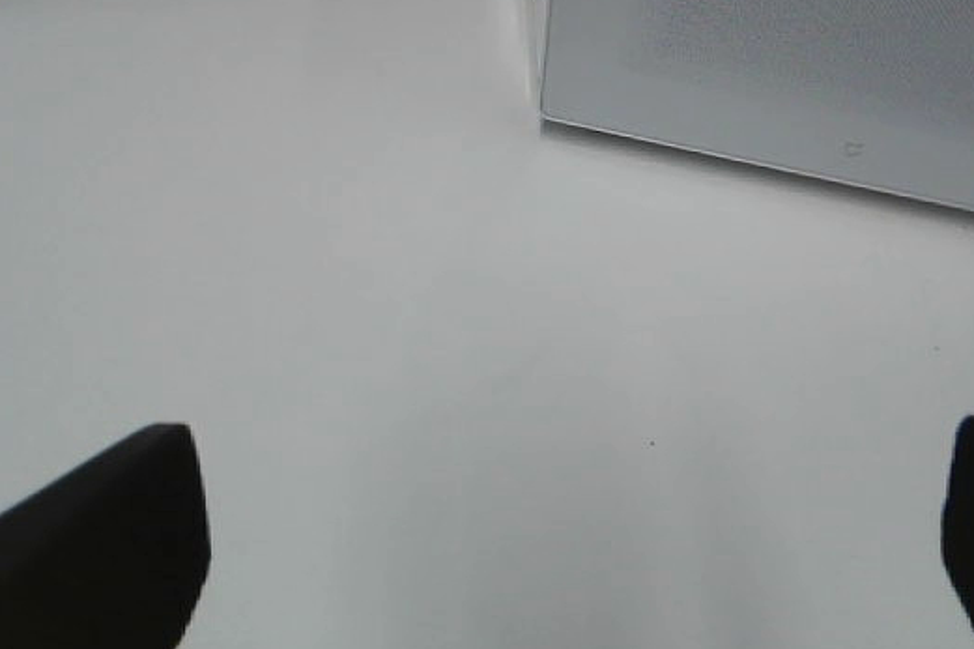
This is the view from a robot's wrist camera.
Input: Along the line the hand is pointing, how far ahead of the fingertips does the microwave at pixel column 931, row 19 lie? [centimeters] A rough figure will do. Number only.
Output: 34
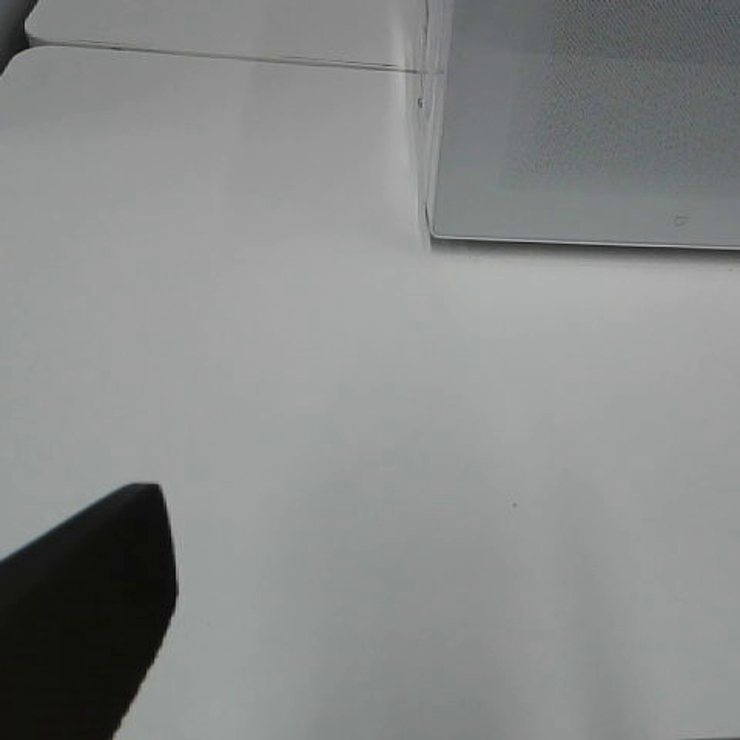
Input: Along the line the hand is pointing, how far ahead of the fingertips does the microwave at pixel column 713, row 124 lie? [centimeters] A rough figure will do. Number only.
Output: 38
